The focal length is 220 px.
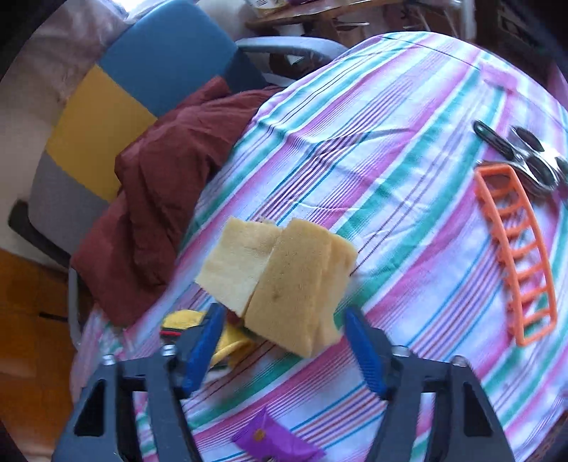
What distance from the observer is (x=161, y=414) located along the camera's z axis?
0.04 m

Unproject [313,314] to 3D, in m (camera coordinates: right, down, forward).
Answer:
(0.018, 0.039, 0.122)

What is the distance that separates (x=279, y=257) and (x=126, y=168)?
21.8 centimetres

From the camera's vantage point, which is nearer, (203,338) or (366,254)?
(203,338)

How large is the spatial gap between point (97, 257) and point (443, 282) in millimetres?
396

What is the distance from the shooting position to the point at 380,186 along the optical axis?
178 millimetres

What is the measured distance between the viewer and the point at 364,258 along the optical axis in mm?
168

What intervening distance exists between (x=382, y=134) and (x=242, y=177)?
0.17m

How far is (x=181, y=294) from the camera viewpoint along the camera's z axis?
0.757 ft

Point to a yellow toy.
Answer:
[234, 341]

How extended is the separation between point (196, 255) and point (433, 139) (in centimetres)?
28.8

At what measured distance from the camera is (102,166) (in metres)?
0.52

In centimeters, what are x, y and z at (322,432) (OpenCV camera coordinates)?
(3.5, 15.9, 13.5)

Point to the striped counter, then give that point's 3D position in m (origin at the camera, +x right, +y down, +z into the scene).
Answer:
(408,141), at (0.127, -0.106, 0.176)

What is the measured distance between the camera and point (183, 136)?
21.9cm

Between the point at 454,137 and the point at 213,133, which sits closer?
the point at 454,137

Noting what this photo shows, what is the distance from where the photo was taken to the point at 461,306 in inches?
4.83

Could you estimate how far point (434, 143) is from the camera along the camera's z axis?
162mm

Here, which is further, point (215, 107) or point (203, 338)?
point (215, 107)
